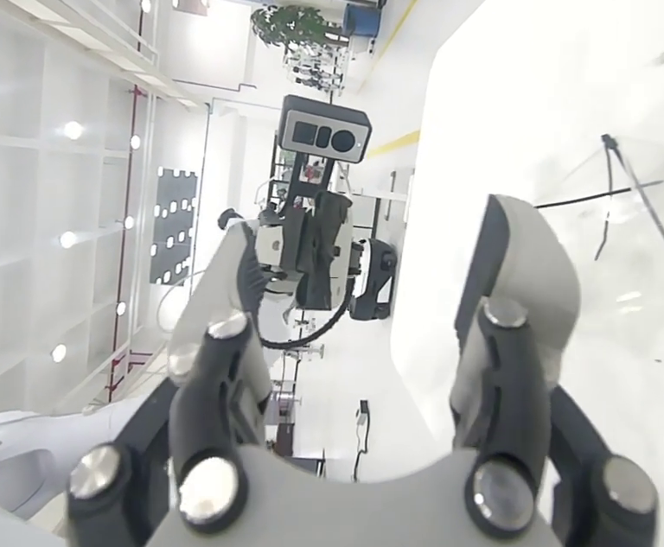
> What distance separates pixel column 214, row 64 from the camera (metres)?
6.104m.
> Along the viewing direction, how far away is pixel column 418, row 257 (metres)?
0.640m.
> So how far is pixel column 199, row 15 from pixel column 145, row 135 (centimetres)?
217.2cm.
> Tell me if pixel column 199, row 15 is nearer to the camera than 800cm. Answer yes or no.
Yes.
